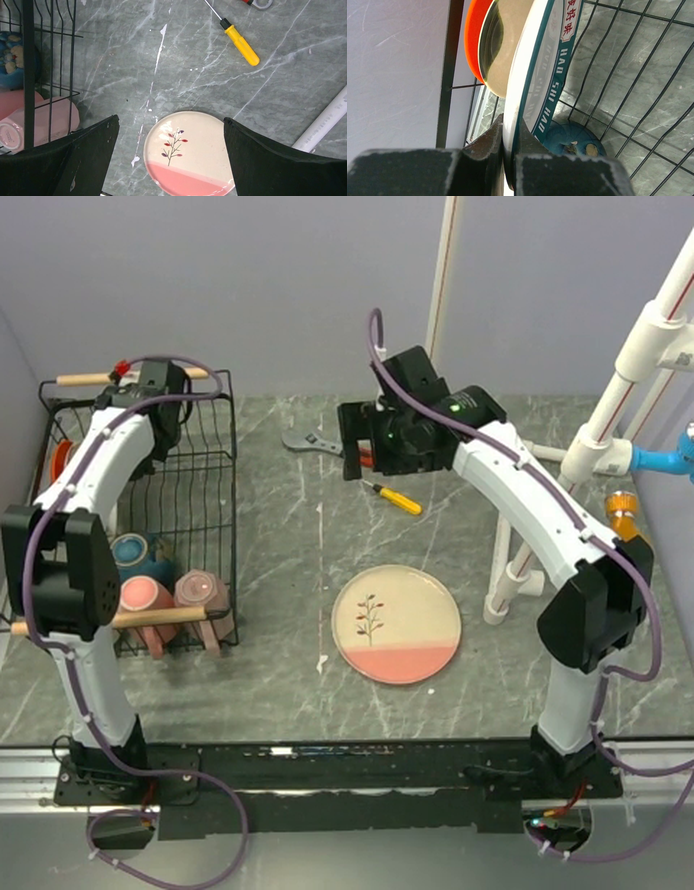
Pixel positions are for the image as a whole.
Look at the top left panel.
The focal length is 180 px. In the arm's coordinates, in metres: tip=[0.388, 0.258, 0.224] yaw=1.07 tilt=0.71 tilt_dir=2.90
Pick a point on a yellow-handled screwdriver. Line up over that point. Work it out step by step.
Yellow-handled screwdriver: at (241, 39)
Where the gripper would land: (197, 87)
Gap right in the image ~ 0.076 m
Gap up in the image ~ 0.087 m
Image right, in the arm's axes = (cos(yaw), sin(yaw)) = (cos(1.07), sin(1.07)) = (0.480, 0.877)
Image up, in the arm's axes = (-sin(yaw), cos(yaw)) = (-0.877, 0.480)
Move = gap right * image right + gap up * image up = 0.076 * (0.480, 0.877) + 0.087 * (-0.877, 0.480) = (-0.040, 0.108) m
New position = tip + move = (0.388, 0.258) + (-0.040, 0.108) = (0.348, 0.366) m
Length of the move = sqrt((-0.040)**2 + 0.108**2) = 0.115 m
Lined up before the move (within 0.02 m)? 0.115 >= 0.02, so no
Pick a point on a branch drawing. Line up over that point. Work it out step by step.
Branch drawing: at (173, 148)
Where the gripper would land: (197, 87)
Gap right in the image ~ -0.049 m
Gap up in the image ~ -0.134 m
Image right, in the arm's axes = (cos(yaw), sin(yaw)) = (cos(1.07), sin(1.07)) = (0.480, 0.877)
Image up, in the arm's axes = (-sin(yaw), cos(yaw)) = (-0.877, 0.480)
Move = gap right * image right + gap up * image up = -0.049 * (0.480, 0.877) + (-0.134) * (-0.877, 0.480) = (0.094, -0.107) m
New position = tip + move = (0.388, 0.258) + (0.094, -0.107) = (0.482, 0.151) m
Length of the move = sqrt(0.094**2 + (-0.107)**2) = 0.142 m
Lined up before the move (within 0.02 m)? 0.142 >= 0.02, so no
